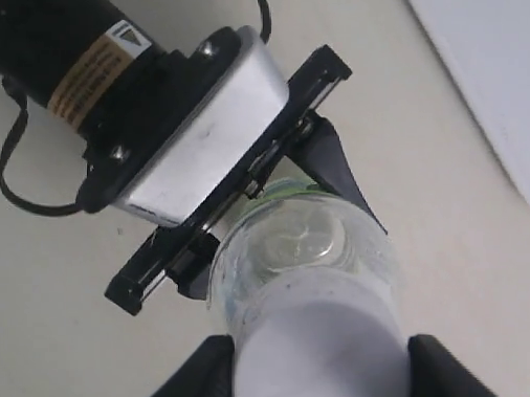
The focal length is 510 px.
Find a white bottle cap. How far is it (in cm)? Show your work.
Pixel: (323, 367)
Edges: (235, 368), (409, 368)
Span in pixels = 409 − 235 = 174 px
Real span ≈ 3.5 cm
Distance from the camera = focal length × real span ÷ span in pixels = 510 × 3.5 ÷ 174 = 10.3 cm
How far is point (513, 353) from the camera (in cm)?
37.1
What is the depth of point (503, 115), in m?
0.36
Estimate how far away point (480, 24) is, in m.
0.36
